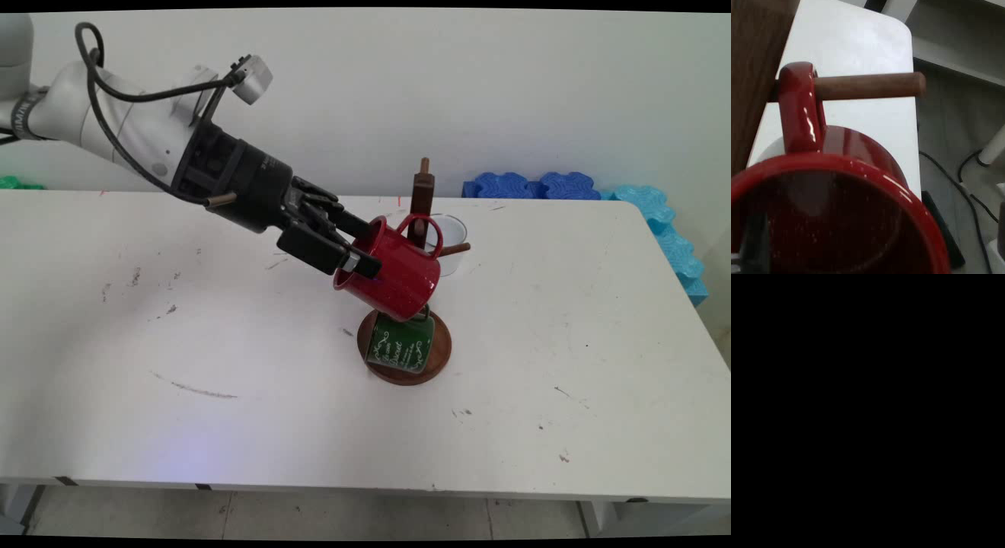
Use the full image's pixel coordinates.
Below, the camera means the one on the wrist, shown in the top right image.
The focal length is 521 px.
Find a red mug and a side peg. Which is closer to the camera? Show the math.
Red mug: pixel (865, 212), depth ~ 25.9 cm
Side peg: pixel (868, 87), depth ~ 20.0 cm
Comparison: 20.0 < 25.9
Closer to the camera: side peg
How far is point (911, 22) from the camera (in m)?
1.31
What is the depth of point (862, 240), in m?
0.27
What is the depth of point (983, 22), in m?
1.41
